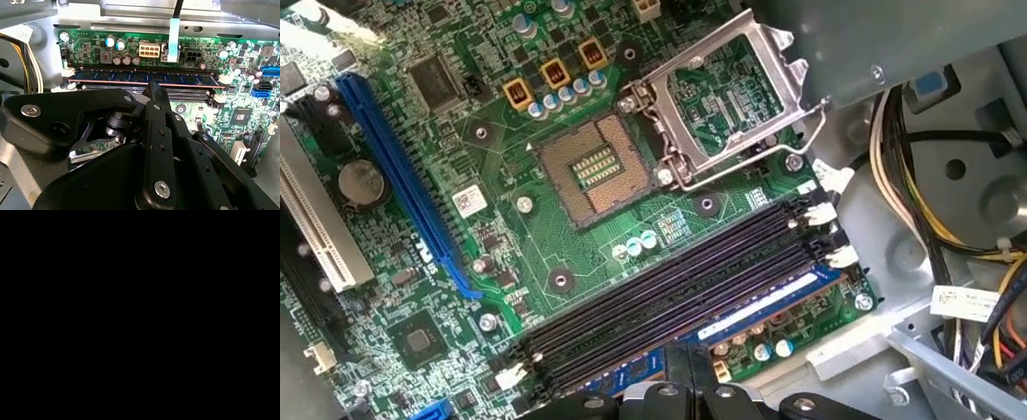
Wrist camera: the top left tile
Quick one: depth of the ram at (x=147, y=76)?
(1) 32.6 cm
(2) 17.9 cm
2
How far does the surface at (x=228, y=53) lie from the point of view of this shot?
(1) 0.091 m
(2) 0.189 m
2
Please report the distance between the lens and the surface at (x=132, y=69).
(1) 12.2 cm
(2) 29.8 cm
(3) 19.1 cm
3
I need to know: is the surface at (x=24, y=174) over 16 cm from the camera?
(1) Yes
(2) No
2
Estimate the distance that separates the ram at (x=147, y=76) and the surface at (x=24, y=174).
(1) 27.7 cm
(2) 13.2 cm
2
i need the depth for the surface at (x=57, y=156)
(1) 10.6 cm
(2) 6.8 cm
2
